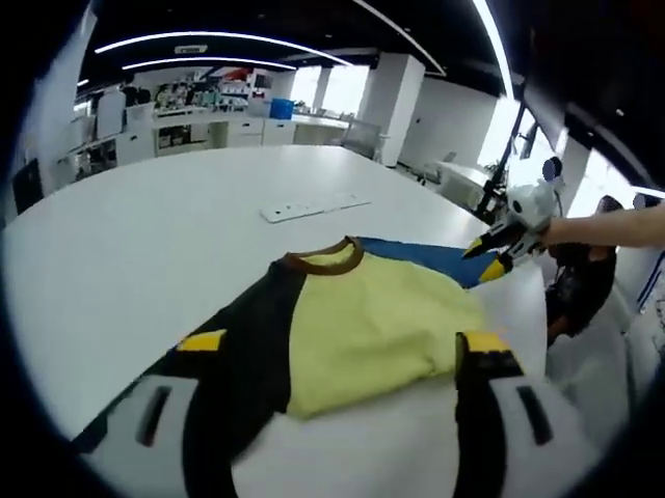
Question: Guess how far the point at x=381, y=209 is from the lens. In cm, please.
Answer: Approx. 56.9 cm.

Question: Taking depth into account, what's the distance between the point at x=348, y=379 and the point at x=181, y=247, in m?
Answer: Approx. 0.306 m.

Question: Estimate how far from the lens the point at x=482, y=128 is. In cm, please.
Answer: Approx. 361.8 cm.

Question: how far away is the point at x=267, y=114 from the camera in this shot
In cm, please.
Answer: Approx. 227.3 cm.

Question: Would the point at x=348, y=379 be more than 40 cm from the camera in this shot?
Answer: No.

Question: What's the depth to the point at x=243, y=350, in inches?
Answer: Approx. 7.4 in.

